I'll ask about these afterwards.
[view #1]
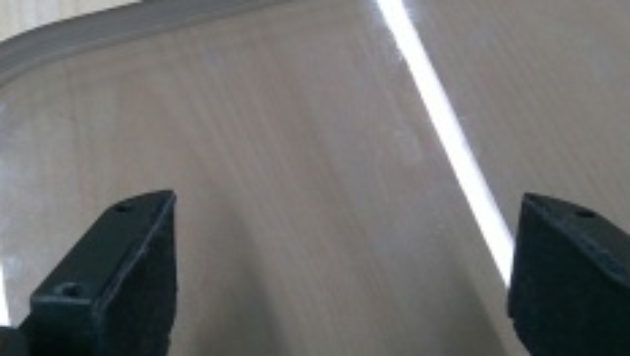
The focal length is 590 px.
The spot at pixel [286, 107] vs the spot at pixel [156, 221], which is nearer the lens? The spot at pixel [156, 221].
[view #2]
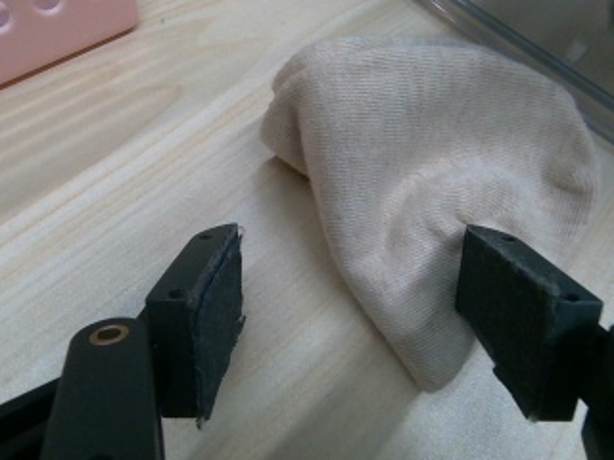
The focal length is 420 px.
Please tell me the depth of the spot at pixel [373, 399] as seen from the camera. Around 10.4 cm.
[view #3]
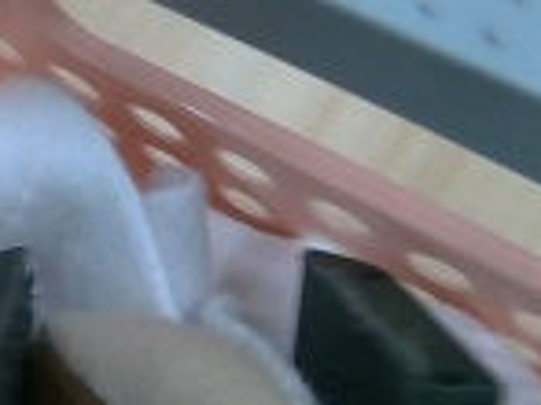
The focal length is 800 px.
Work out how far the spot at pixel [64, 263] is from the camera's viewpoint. Around 10.2 cm.
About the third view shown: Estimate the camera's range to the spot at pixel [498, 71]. Around 7.3 cm.
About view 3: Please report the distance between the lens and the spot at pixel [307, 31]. Around 8.1 cm.
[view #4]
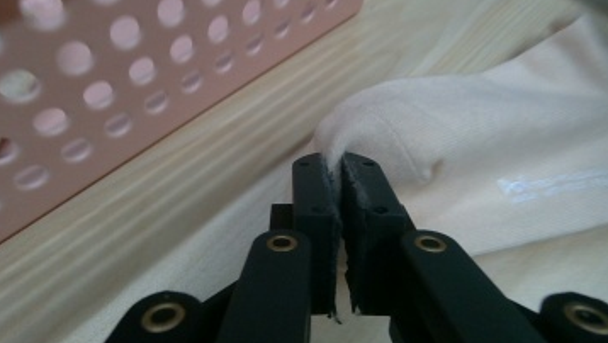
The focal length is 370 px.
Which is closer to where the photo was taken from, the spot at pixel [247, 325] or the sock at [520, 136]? The spot at pixel [247, 325].
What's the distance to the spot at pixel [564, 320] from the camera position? Around 5.6 cm.
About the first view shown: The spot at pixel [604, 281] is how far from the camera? Around 7.4 cm.
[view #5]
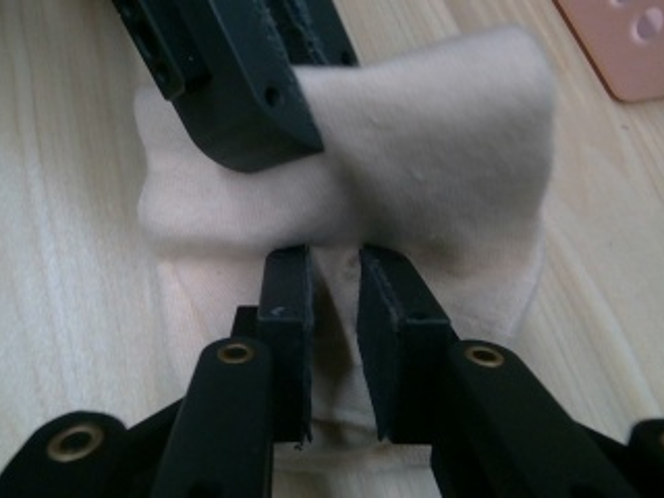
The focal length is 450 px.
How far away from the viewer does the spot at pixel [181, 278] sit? Around 9.6 cm.
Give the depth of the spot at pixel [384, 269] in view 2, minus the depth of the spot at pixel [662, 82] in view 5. -4.8 cm.
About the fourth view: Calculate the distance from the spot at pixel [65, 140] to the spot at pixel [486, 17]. Around 20.3 cm.
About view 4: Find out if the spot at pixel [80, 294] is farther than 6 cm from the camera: Yes.
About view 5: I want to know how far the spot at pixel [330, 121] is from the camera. Around 7.2 cm.
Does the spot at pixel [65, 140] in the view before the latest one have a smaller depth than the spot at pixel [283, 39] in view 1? Yes.
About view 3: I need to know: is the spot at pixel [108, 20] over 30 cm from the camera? No.
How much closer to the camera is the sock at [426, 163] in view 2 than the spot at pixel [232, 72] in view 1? 4.5 cm.
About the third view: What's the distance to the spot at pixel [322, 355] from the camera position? Around 9.6 cm.
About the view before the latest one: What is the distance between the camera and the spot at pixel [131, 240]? Around 13.0 cm.
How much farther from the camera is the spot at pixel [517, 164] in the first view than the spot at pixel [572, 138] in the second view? 2.6 cm.
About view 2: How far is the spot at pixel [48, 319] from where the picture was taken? Around 10.2 cm.
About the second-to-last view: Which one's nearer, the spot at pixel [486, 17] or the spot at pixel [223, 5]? The spot at pixel [223, 5].
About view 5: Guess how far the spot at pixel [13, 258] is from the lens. Around 10.9 cm.
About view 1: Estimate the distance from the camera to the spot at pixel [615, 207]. Around 12.8 cm.
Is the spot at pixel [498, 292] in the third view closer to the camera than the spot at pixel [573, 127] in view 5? Yes.
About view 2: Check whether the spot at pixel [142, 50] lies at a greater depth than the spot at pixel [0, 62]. Yes.
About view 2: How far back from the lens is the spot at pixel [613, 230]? Around 13.9 cm.
